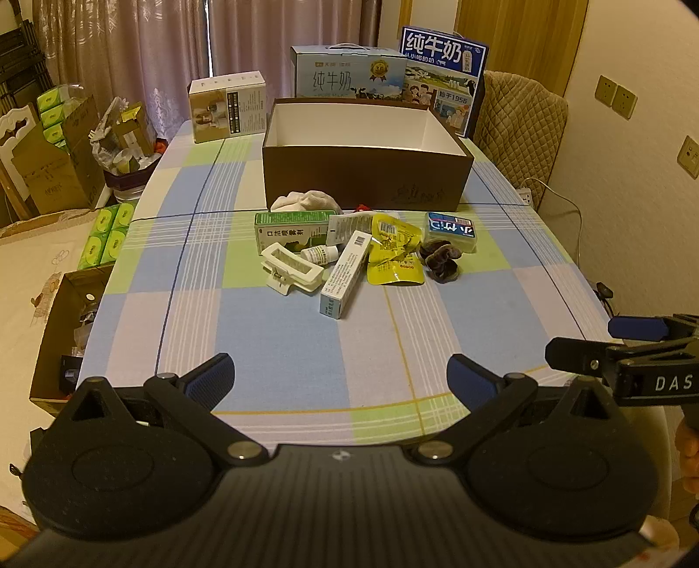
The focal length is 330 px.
Depth reading at the white product box at x=227, y=107, in inches? Digits only.
25.5
Measure the brown open box at x=367, y=184 to the quilted chair at x=518, y=127, straight line. (in inches) Digits only.
29.2
need distance the yellow pouch at x=393, y=251 to the white product box at x=227, y=107
(in inches) Digits only.
20.7
